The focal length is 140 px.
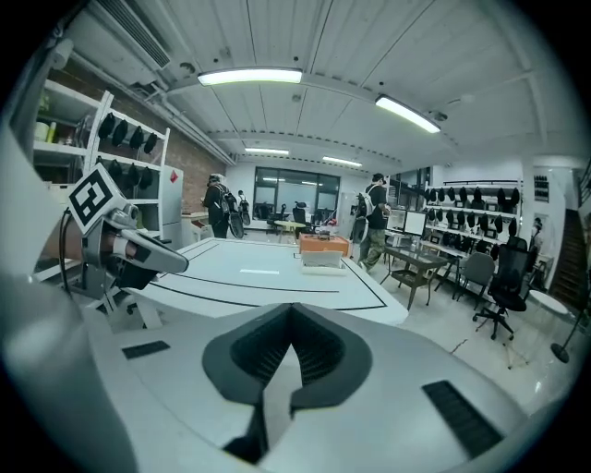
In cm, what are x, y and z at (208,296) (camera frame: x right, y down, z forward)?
(-21.4, 15.2, 29.4)

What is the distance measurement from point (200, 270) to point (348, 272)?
20.45 inches

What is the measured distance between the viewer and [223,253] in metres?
0.57

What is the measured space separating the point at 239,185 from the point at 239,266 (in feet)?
16.30

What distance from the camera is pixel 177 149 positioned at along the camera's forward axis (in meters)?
2.06

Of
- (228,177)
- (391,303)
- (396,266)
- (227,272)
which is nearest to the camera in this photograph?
(391,303)

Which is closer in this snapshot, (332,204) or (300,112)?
(300,112)

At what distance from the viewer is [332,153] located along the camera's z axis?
392.0 cm

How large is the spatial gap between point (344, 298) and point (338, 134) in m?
3.70

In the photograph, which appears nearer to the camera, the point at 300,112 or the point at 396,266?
the point at 300,112

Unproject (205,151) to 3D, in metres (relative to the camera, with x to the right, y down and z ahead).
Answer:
(-2.522, -2.320, 3.172)

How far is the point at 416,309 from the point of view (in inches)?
51.22

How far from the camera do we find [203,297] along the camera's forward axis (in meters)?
0.29

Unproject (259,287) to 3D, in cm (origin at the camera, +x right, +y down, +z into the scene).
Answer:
(-10.1, 14.8, 36.5)

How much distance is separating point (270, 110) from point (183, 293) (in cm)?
318.6

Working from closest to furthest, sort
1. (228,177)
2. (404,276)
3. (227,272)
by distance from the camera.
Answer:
1. (227,272)
2. (404,276)
3. (228,177)

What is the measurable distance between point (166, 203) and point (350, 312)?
7.887ft

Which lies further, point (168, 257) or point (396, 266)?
point (396, 266)

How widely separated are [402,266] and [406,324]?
6.800ft

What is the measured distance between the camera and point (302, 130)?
9.476ft

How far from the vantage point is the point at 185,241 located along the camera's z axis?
2252 millimetres

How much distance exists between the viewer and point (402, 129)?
1.99 m

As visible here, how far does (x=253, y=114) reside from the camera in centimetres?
227.1
